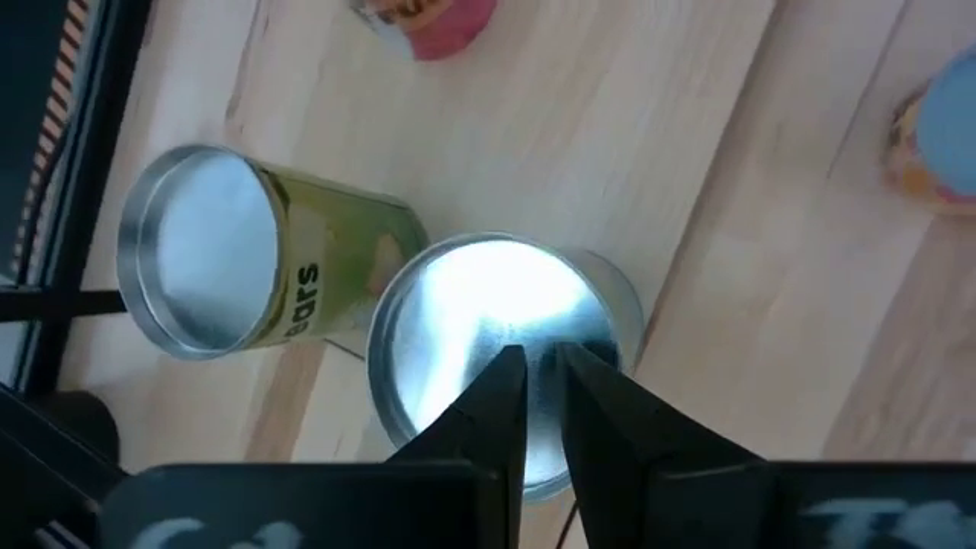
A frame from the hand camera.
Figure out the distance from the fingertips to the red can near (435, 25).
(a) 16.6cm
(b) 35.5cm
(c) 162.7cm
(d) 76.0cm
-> a
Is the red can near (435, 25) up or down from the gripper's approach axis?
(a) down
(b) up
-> b
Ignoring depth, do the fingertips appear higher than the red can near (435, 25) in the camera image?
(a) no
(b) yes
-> a
